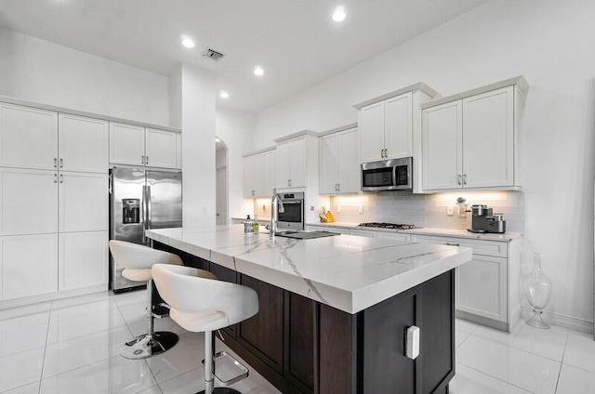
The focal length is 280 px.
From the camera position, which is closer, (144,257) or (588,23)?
(144,257)

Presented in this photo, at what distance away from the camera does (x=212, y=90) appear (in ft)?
15.7

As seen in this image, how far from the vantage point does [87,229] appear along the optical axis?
3.70 m

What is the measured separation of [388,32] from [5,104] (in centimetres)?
472

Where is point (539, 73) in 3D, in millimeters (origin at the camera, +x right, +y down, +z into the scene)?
(2457, -1250, 2842)

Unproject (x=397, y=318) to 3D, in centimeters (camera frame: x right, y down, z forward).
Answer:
(42, 51, 117)

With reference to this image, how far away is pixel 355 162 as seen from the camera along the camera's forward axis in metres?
4.24

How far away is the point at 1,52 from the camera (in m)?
3.59

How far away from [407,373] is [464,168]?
2.51 meters

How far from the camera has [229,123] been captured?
6336 millimetres

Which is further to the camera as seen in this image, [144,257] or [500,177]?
[500,177]

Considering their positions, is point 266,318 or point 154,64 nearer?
point 266,318

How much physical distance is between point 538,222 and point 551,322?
38.3 inches

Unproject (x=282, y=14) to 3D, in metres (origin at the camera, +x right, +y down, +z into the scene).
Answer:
(-0.18, -2.19, 3.36)

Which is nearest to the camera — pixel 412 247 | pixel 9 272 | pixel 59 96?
pixel 412 247

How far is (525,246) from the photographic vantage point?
9.52 feet

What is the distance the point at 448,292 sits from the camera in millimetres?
1618

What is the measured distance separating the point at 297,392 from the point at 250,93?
17.1 feet

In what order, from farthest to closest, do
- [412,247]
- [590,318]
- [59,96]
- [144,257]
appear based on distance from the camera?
[59,96], [590,318], [144,257], [412,247]

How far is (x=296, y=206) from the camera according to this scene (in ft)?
15.8

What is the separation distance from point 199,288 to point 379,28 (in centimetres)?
380

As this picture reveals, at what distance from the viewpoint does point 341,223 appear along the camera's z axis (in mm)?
4578

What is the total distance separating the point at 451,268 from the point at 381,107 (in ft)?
9.17
